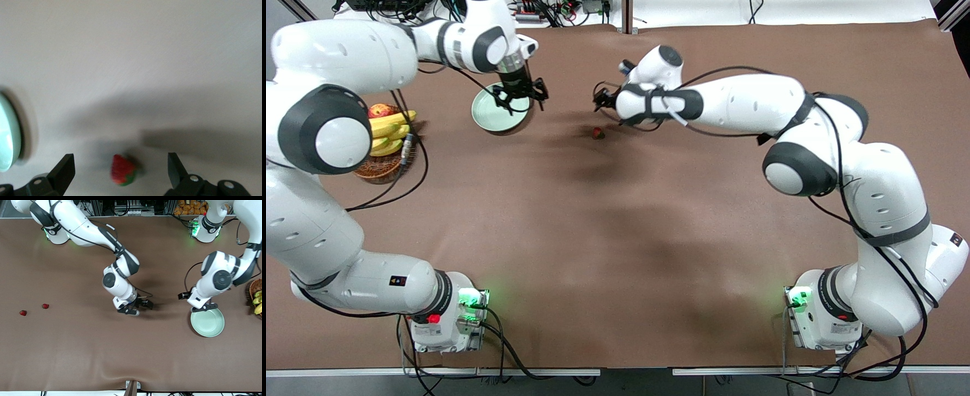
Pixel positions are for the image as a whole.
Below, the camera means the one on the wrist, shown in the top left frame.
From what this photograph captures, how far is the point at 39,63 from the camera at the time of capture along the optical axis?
0.881ft

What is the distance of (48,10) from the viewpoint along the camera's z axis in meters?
0.23

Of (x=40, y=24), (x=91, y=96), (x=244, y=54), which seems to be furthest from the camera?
(x=40, y=24)

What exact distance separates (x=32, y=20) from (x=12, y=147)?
0.24 meters

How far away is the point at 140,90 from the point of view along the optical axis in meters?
0.18

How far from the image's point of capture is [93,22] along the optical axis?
201 millimetres

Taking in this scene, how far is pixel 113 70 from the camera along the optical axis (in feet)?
0.65

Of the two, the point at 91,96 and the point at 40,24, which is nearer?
the point at 91,96

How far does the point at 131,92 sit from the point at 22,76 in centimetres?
23.7

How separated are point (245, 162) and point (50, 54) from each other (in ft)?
0.94

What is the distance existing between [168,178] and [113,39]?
0.18 m

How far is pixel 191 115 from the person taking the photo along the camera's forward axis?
0.16 metres

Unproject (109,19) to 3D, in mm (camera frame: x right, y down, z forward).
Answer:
(-28, -95, 189)

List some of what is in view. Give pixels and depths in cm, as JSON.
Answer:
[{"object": "mint-green plate", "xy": [7, 138], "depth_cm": 33.3}]

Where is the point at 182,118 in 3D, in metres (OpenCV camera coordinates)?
(0.053, 0.021, 0.167)

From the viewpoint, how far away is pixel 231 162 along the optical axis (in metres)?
0.15

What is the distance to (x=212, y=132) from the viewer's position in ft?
0.51

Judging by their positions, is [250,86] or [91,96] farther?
[91,96]
